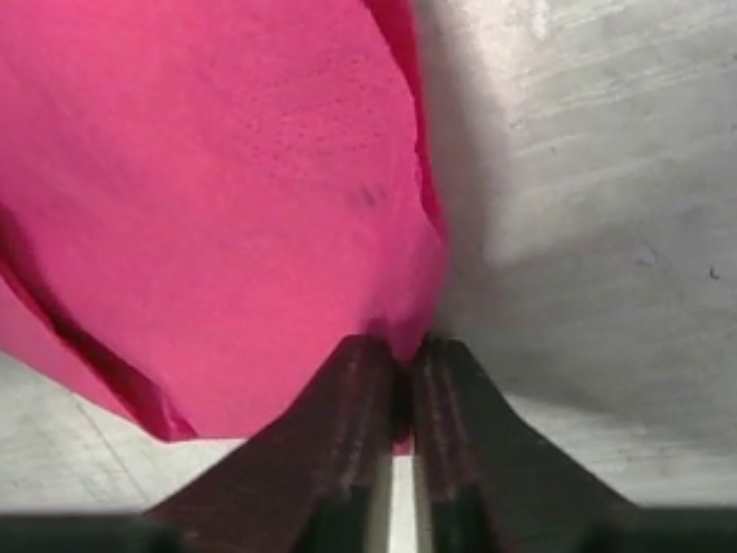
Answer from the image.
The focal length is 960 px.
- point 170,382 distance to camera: 18.3 cm
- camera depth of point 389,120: 12.9 cm
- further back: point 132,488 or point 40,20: point 132,488
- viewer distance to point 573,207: 12.6 cm
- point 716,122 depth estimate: 11.1 cm
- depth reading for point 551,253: 13.2 cm
